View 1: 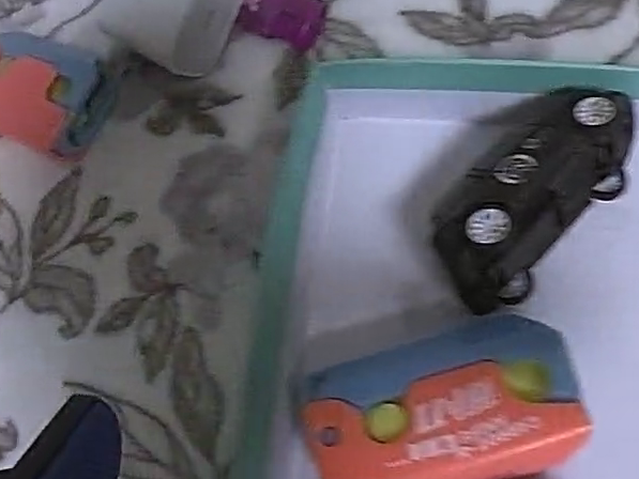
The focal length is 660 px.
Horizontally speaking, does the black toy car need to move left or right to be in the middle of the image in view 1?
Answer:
Left.
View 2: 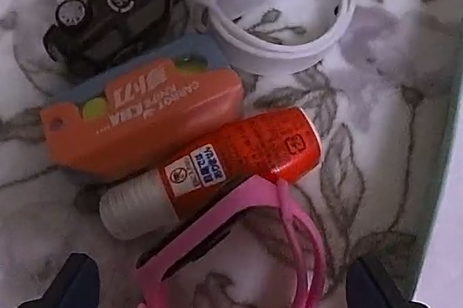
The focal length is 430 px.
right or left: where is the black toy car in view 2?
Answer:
Left.
